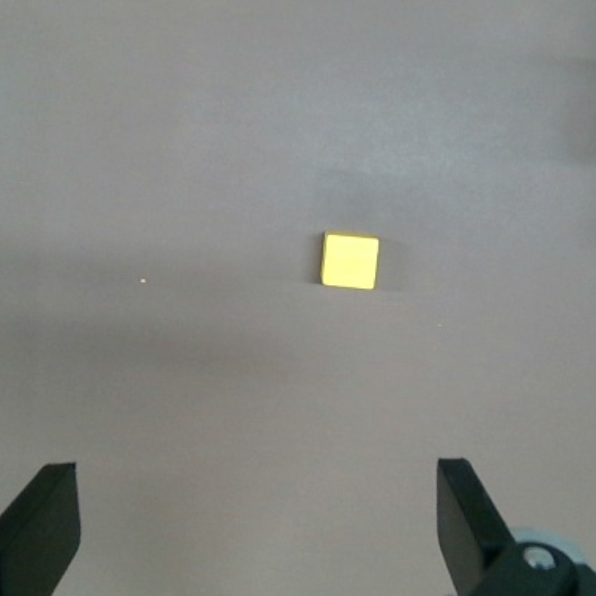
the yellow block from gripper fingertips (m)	0.429
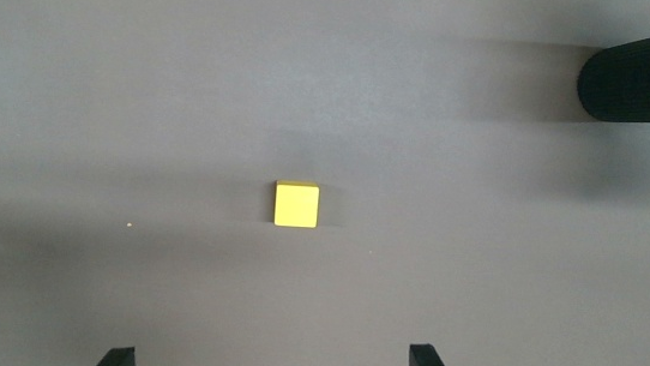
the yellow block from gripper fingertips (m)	0.389
